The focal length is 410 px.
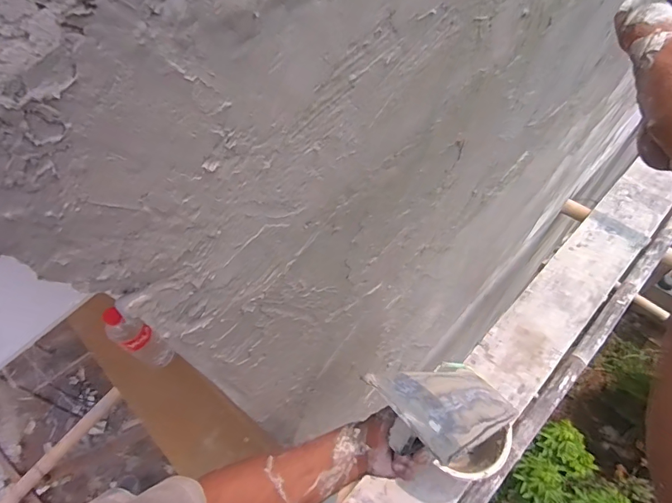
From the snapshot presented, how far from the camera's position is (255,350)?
361 mm

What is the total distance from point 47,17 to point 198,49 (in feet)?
0.168

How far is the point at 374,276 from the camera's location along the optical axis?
0.491 metres

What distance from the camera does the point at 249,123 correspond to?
204 mm

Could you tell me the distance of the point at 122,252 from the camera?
0.194 m

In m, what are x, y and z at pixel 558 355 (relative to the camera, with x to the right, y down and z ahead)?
(0.734, 0.345, 1.376)

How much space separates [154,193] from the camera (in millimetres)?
187

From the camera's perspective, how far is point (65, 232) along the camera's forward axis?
166mm

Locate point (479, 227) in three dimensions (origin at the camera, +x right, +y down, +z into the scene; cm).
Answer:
(27.2, -4.5, 79.0)

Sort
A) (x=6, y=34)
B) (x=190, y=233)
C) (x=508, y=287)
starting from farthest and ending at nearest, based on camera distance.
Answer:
(x=508, y=287) > (x=190, y=233) > (x=6, y=34)

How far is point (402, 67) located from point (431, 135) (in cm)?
9.7

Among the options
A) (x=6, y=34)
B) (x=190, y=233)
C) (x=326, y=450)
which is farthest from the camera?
(x=326, y=450)

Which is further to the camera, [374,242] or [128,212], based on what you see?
[374,242]

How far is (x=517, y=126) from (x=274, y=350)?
0.437 meters

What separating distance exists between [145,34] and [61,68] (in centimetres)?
3.0

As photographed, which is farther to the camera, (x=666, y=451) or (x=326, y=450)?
(x=326, y=450)

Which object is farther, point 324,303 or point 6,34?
point 324,303

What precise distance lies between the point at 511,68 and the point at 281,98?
29.0 centimetres

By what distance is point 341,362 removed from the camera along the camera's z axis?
59.0cm

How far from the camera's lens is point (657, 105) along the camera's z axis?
207 millimetres

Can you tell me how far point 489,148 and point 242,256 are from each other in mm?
388

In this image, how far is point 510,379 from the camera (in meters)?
1.324

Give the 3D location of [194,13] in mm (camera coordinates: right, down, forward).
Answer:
(-52, -88, 153)
